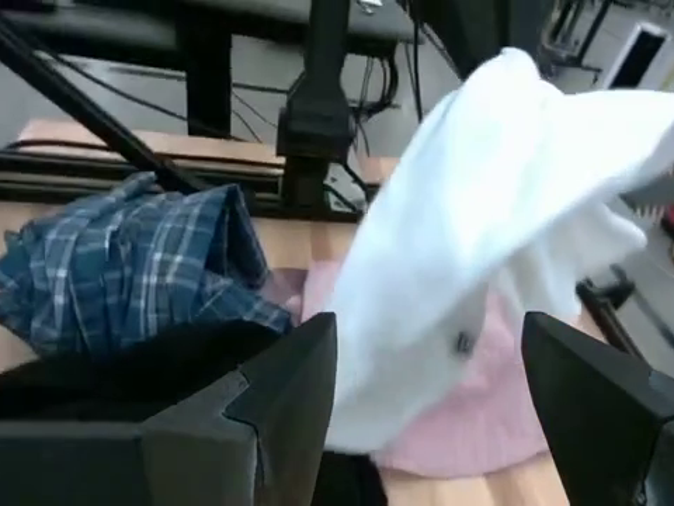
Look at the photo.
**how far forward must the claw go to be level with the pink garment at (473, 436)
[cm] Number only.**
24.4

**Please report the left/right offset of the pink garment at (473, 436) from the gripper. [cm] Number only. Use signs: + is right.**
7.2

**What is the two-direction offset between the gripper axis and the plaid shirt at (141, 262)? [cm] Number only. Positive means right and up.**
[-19.9, -7.1]

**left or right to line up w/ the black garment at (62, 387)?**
left

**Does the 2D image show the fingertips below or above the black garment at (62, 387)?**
above

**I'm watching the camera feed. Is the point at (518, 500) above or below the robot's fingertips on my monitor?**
below

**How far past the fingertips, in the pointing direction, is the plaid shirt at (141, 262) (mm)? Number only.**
229

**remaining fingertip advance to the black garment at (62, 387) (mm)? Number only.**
133

